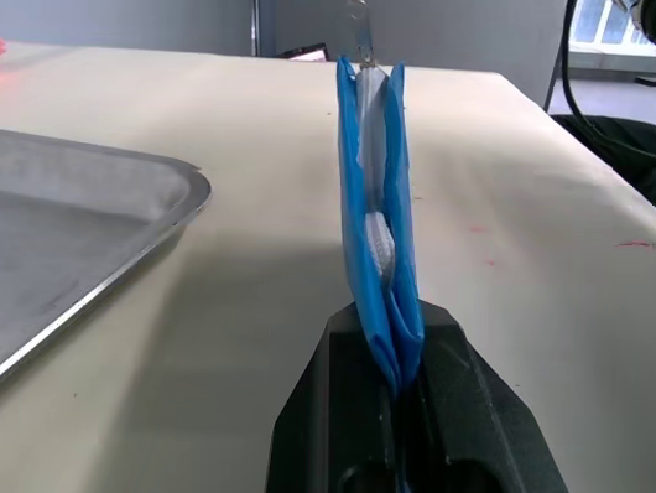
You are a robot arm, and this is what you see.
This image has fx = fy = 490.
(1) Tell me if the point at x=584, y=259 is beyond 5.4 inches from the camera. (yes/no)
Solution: yes
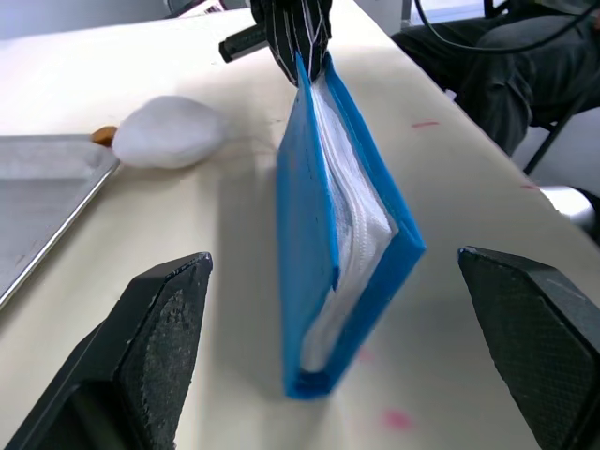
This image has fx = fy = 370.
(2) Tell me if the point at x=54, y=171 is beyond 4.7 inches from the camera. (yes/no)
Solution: yes
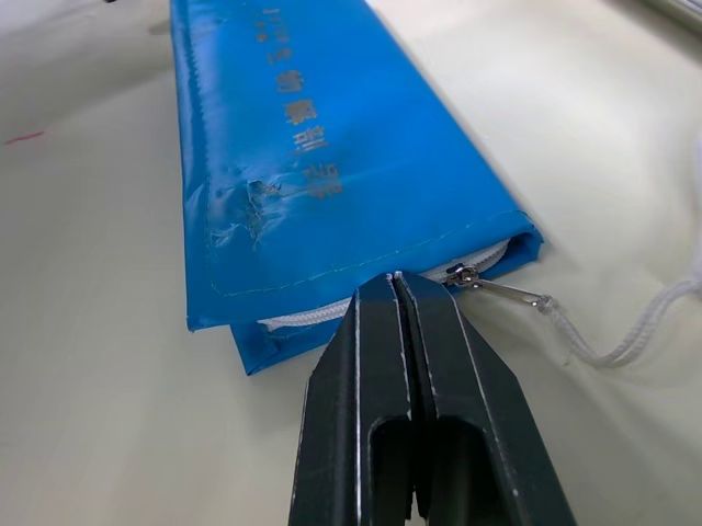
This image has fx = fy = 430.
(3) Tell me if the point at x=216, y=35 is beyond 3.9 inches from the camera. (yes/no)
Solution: yes
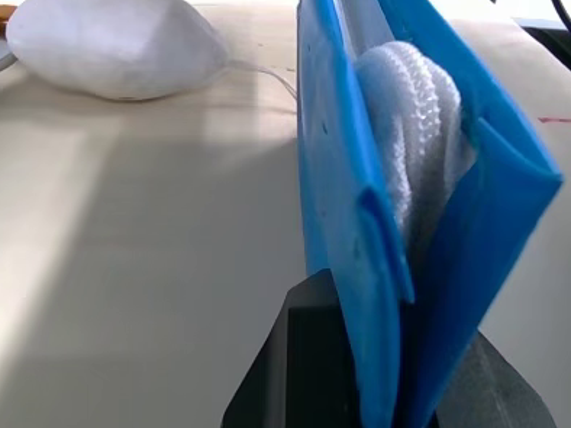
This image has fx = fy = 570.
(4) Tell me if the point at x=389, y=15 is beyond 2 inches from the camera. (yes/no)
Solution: yes
